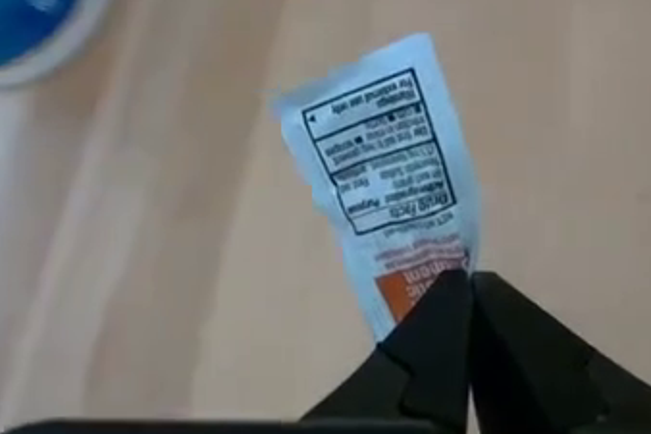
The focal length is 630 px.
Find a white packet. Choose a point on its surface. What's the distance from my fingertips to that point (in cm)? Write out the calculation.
Where the fingertips would meet: pixel (467, 308), depth ≈ 11.0 cm
White packet: pixel (368, 118), depth ≈ 11.0 cm
Forward = object depth - fingertip depth = 11.0 - 11.0 = 0.0 cm
Right of the fingertips ≈ -1.7 cm
Down from the fingertips ≈ -3.3 cm
Straight-line distance = sqrt(forward^2 + right^2 + down^2) = sqrt(0.0^2 + (-1.7)^2 + (-3.3)^2) = 3.7 cm
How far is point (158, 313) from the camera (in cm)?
27.5
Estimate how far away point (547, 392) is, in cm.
6.6
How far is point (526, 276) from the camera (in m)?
0.244
